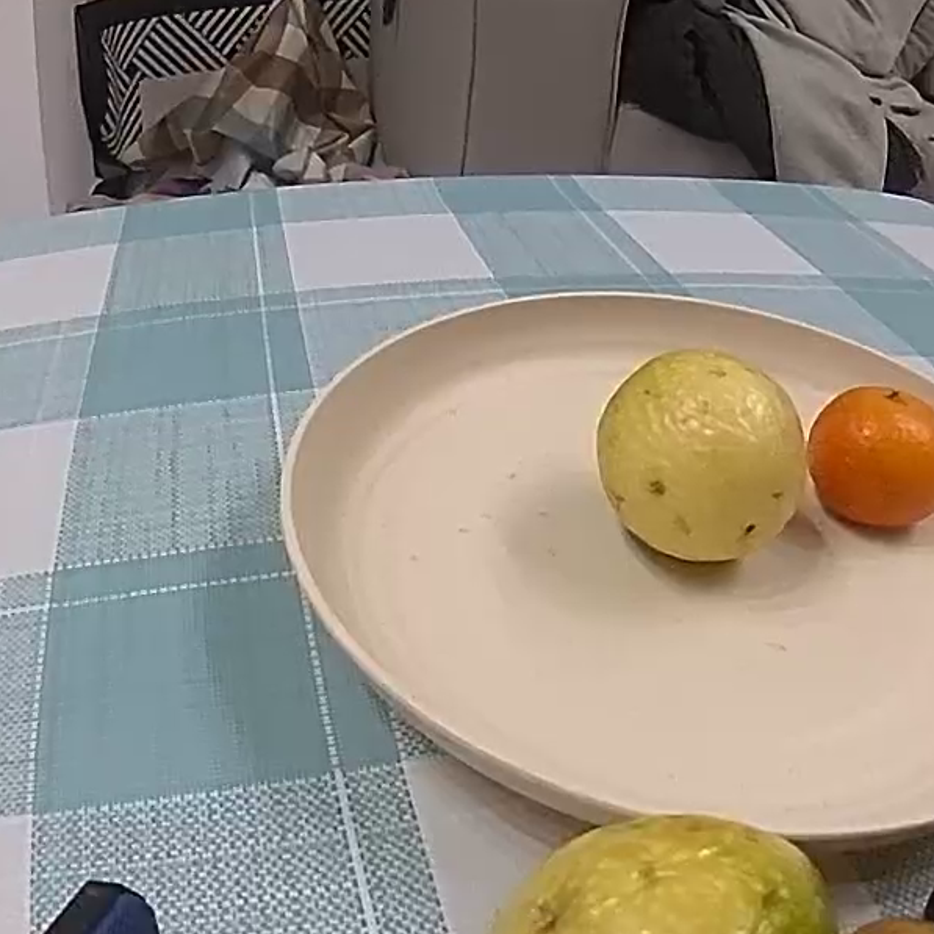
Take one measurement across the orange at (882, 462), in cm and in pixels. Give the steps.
True span ≈ 3.9 cm
Opposite edges: (882, 385), (882, 534)
Span in the image = 534 − 385 = 149 px
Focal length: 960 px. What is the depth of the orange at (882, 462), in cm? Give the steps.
Depth = focal length × true span / span in the image = 960 × 3.9 / 149 = 25.1 cm
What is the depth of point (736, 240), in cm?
41.4
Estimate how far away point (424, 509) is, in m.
0.232
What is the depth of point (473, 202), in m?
0.417
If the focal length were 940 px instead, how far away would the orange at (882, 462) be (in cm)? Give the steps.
Depth = focal length × true span / span in the image = 940 × 3.9 / 149 = 24.6 cm
